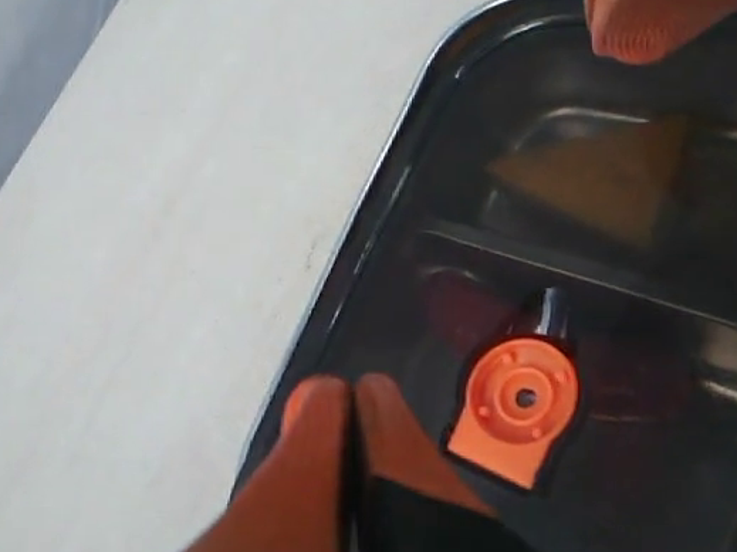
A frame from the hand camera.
Input: How much distance separates the camera from pixel x=428, y=179, in centimetres? Digits only.
Output: 25.9
Input: How much distance separates the camera from pixel x=308, y=109, in centimetres? Digits only.
Output: 36.8
Input: How much distance separates the camera from pixel x=703, y=500, in centimetres? Digits only.
Output: 21.5
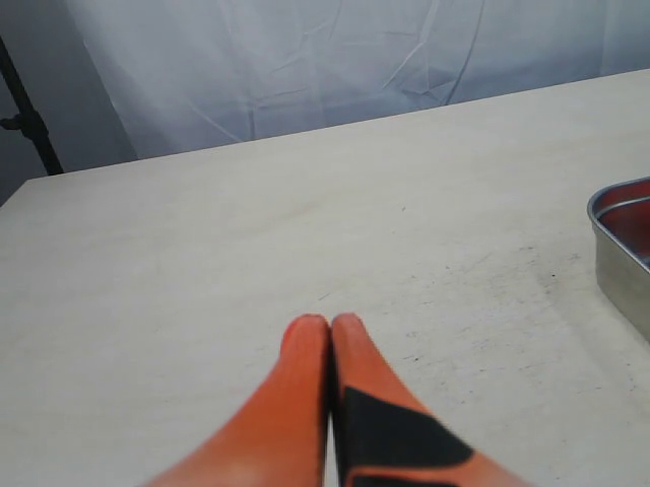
Input: How much distance separates the camera from pixel x=640, y=22, in centimetres? Digits only.
Output: 69.6
Input: How much distance separates the camera from pixel x=102, y=81, in centimetres? Digits only.
Output: 71.1
Input: How much distance separates the camera from pixel x=268, y=363, in centimetres? Digits only.
Output: 35.1
